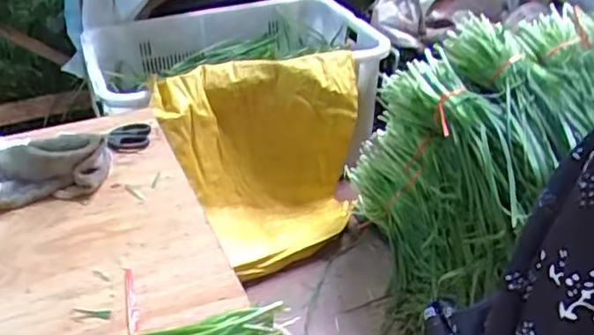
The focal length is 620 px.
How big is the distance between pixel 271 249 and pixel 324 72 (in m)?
0.441

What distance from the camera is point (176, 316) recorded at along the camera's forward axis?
0.556 m

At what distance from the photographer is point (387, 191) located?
140.0 centimetres

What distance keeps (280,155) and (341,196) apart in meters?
0.225

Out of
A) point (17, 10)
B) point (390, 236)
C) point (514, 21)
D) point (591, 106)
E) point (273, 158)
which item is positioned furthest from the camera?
point (17, 10)

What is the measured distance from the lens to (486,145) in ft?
3.418

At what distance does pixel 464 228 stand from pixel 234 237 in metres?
0.539

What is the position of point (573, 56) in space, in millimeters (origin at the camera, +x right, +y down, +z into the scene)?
(523, -209, 1181)

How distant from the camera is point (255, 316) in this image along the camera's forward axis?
1.524 feet

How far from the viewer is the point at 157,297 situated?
572 mm

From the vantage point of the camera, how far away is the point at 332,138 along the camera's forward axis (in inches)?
61.12

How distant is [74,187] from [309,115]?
86.5 cm

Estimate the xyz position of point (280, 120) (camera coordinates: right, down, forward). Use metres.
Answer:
(-0.039, -0.113, 1.496)

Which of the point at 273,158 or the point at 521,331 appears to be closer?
the point at 521,331

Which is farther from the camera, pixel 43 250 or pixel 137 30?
pixel 137 30

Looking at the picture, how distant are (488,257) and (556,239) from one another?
75.6cm

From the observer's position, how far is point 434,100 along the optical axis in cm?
121.1

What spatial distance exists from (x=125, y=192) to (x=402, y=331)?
28.05 inches

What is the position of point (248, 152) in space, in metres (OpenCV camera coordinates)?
(-0.115, -0.035, 1.488)

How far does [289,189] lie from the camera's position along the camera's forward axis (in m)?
1.553

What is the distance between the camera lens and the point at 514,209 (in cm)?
99.0

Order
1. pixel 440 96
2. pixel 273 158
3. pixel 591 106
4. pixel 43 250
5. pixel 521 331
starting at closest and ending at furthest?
pixel 521 331 → pixel 43 250 → pixel 591 106 → pixel 440 96 → pixel 273 158

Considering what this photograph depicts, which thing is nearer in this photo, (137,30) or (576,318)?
(576,318)
